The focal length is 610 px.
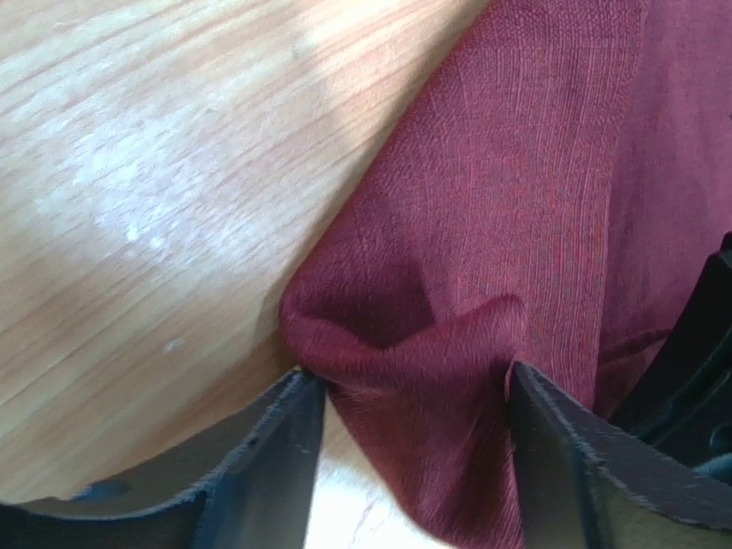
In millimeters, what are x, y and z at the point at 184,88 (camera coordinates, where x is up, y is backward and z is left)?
(36, -124, 35)

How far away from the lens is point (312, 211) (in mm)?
146

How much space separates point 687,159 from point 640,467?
213 millimetres

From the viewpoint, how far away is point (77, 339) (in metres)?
0.119

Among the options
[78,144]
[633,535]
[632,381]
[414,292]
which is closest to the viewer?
[633,535]

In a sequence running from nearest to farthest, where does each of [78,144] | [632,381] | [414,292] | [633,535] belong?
[633,535] → [78,144] → [414,292] → [632,381]

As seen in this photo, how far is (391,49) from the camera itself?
15.3cm

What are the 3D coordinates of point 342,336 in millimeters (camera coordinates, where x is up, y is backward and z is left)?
(-15, -148, 5)

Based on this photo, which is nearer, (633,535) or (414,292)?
(633,535)

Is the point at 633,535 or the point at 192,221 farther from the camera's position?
the point at 192,221

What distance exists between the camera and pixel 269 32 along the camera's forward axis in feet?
0.435

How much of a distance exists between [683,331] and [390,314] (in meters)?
0.101

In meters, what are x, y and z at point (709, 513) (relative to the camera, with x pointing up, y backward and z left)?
(-0.025, -0.059, -0.036)

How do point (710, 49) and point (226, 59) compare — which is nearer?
point (226, 59)

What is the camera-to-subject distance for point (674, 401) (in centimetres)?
18.4

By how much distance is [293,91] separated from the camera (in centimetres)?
13.8

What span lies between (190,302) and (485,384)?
0.232 feet

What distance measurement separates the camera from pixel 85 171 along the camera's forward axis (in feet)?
0.379

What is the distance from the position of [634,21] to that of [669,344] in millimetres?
105

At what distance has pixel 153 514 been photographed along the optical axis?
0.199 ft

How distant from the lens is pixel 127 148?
119mm

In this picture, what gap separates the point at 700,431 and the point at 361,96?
14.0cm
